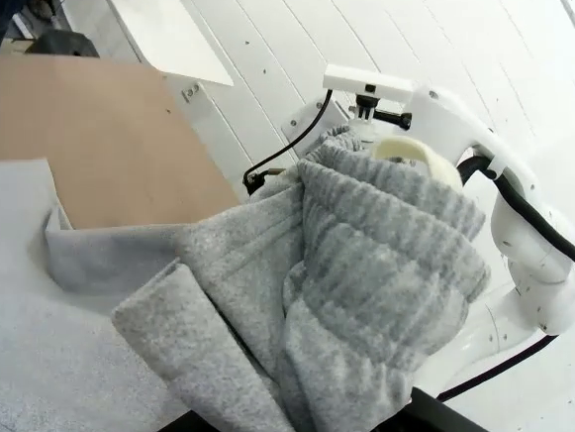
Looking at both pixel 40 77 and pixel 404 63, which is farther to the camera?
pixel 404 63

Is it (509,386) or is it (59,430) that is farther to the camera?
(509,386)

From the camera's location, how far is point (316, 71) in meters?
1.539

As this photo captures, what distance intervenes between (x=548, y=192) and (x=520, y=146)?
12.44 inches

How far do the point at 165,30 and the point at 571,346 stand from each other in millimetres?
2600

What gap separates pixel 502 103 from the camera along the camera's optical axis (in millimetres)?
1459

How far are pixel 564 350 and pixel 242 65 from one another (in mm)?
2436

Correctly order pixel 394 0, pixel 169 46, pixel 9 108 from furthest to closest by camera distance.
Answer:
pixel 394 0 → pixel 169 46 → pixel 9 108

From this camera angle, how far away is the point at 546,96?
138.3 cm

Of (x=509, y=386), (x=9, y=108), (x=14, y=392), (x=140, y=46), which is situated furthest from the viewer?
(x=509, y=386)

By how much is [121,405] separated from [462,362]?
0.582 m

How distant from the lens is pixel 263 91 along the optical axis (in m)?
1.586

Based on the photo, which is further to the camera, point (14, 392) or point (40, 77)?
point (40, 77)

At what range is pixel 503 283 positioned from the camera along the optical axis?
1636mm

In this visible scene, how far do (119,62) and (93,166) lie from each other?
31.6 cm

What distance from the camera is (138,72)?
0.686 metres

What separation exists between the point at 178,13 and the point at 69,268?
1.141m

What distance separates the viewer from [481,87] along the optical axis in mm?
1458

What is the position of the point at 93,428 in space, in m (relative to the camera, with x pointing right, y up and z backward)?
(-0.183, -0.198, -0.259)

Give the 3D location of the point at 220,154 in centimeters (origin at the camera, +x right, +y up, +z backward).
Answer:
(-32.4, 30.0, -169.1)

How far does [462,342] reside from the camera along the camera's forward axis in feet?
1.933

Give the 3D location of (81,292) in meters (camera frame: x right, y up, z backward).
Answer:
(-0.217, -0.079, -0.328)

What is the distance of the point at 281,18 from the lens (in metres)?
1.471
